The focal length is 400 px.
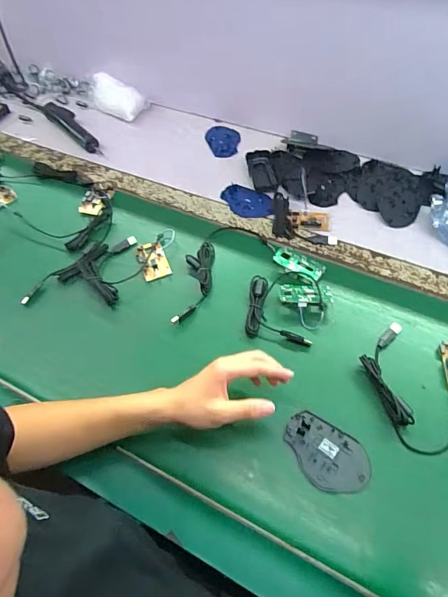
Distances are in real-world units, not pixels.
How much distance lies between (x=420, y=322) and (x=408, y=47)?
460mm

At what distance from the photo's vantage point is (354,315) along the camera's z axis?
0.601 meters

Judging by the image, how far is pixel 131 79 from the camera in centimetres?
101.3

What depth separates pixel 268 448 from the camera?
50.5 cm

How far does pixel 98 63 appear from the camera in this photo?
1036mm

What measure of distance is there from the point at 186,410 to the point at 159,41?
2.783 ft

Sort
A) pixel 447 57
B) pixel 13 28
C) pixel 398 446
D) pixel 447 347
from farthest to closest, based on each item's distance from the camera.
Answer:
1. pixel 13 28
2. pixel 447 57
3. pixel 447 347
4. pixel 398 446

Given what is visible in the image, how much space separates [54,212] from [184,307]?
1.226ft

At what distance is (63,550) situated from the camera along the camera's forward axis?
0.905ft

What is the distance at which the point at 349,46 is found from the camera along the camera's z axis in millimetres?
716

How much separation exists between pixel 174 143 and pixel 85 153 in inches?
7.94

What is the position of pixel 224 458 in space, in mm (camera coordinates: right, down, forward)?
(1, 202, 504)

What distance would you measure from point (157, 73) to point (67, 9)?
0.267m

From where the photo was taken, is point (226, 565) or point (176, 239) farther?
point (176, 239)

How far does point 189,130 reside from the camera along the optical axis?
3.006 feet

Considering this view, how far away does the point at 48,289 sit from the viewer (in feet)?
2.229

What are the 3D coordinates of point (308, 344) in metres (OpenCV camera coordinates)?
(0.122, 0.067, 0.576)

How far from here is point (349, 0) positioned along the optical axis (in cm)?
65.1

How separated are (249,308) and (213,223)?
8.16 inches

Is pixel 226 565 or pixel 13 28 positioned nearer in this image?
pixel 226 565

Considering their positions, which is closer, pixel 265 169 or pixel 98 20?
pixel 265 169

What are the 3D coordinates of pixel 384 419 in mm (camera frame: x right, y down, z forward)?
(208, 156, 518)

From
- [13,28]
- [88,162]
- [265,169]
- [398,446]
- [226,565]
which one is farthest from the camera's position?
[13,28]
